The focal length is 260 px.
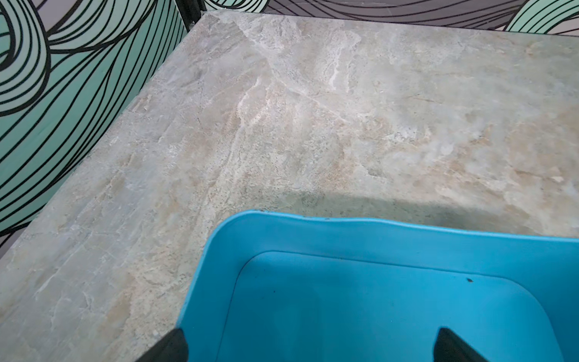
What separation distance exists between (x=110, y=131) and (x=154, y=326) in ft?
0.605

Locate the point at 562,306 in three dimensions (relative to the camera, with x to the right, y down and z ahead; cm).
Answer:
(14.6, 6.3, 12.4)

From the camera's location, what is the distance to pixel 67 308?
16.9 centimetres

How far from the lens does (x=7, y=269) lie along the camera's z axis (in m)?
0.188

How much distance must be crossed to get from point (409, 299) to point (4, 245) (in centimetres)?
33.2

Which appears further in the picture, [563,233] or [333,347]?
[563,233]

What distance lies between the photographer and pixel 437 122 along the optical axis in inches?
8.97

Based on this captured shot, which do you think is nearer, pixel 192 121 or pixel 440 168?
pixel 440 168

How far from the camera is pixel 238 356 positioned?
139 millimetres

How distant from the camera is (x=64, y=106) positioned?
279 mm

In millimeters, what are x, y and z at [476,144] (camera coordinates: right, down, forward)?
(160, -29, 209)

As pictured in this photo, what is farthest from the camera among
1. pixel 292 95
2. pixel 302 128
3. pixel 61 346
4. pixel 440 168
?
pixel 292 95

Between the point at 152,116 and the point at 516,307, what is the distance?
1.051 ft

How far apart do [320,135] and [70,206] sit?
0.675 feet

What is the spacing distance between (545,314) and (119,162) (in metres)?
0.321

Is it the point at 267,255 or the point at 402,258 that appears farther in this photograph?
the point at 267,255

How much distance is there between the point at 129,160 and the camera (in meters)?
0.236

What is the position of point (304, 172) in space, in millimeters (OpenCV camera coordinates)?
(13, -6, 210)

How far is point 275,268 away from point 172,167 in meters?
0.126

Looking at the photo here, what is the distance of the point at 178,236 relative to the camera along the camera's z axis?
7.45 inches

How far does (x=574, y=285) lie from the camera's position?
0.373 ft

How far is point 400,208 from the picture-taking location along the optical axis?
18.3 centimetres

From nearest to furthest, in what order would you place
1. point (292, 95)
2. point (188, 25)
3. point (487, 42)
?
point (292, 95) < point (487, 42) < point (188, 25)
